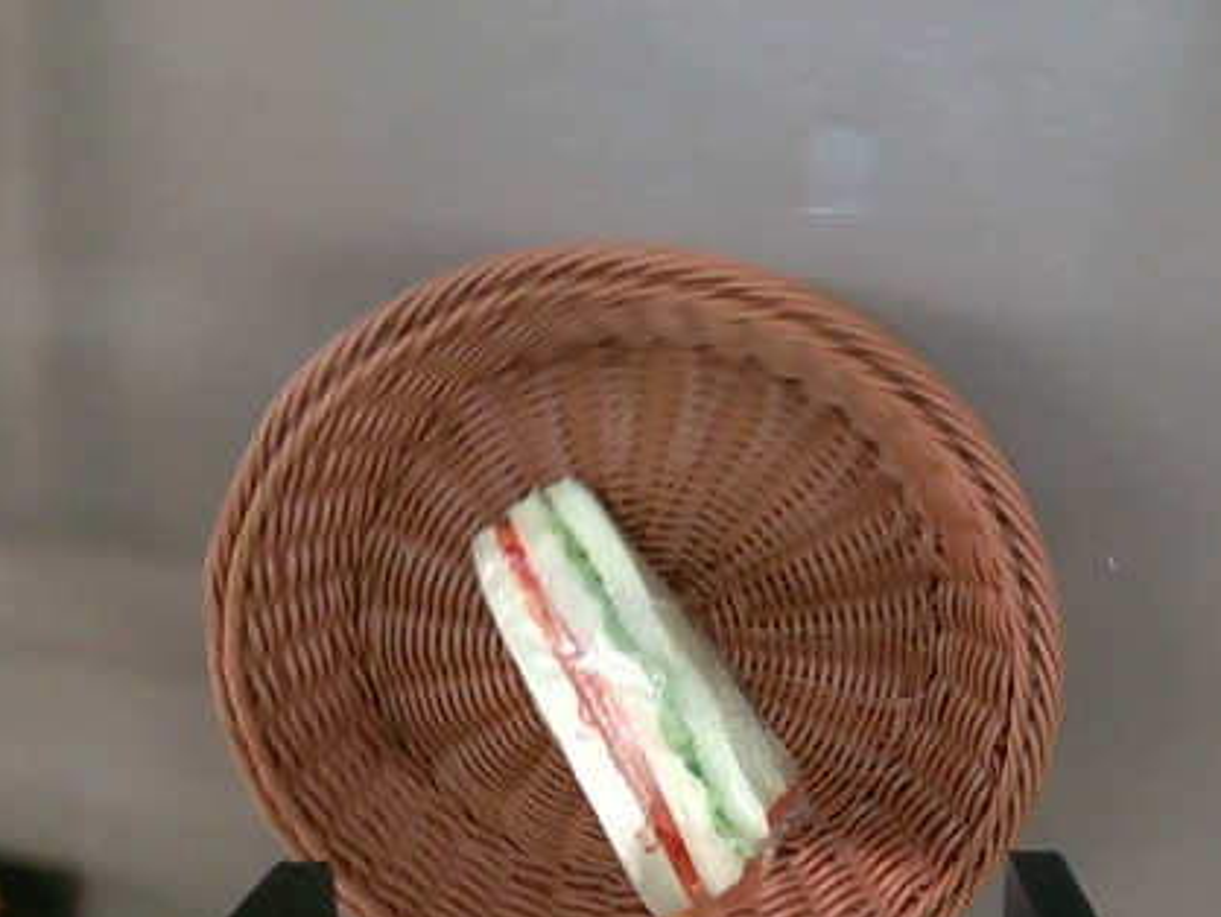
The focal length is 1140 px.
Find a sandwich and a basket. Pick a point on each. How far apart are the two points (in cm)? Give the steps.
Sandwich: pixel (684, 775), depth ≈ 33.8 cm
Basket: pixel (813, 492), depth ≈ 41.3 cm
Difference across the image ≈ 9.3 cm
Depth difference = 41.3 - 33.8 = 7.5 cm
Distance = √(difference across the image² + depth difference²) = √(9.3² + 7.5²) = 11.9 cm
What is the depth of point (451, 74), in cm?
39.6
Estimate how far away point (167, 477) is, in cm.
44.0
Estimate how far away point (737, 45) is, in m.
0.389
